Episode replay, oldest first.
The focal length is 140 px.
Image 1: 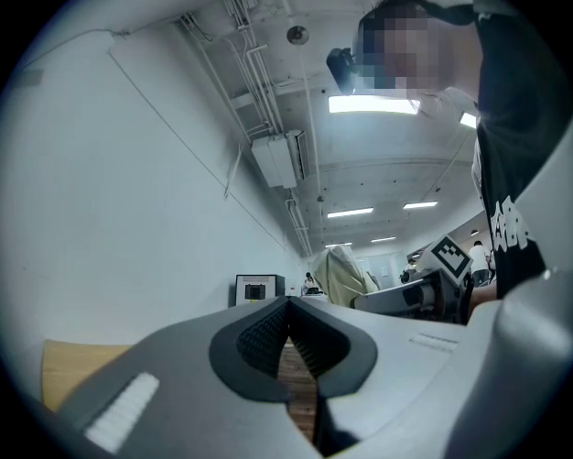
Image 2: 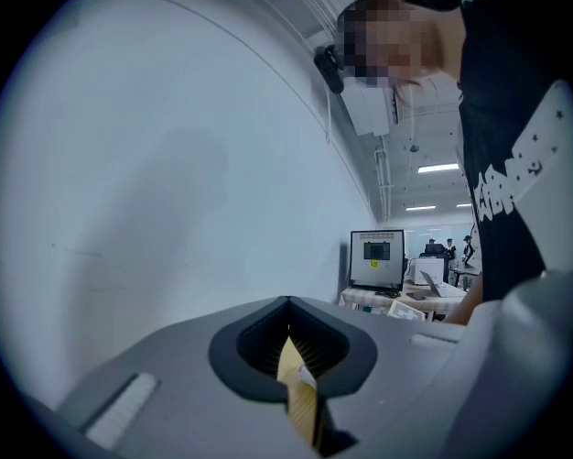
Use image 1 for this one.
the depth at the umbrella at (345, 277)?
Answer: 0.19 m
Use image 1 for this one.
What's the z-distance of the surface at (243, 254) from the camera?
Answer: 1.68 m
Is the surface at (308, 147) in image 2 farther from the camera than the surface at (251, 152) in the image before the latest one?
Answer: no
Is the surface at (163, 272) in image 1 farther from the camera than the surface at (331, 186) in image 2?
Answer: no
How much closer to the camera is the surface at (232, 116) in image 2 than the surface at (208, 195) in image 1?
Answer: 0.77 m
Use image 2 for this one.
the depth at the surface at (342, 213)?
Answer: 1.31 m
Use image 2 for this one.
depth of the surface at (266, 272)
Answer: 0.52 m
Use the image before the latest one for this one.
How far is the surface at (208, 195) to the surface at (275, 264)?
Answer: 2.03 m
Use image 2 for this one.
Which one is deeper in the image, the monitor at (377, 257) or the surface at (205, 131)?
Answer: the monitor at (377, 257)
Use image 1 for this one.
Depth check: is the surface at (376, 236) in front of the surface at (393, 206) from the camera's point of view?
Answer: no
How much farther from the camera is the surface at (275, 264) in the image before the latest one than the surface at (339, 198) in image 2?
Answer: 1.59 m
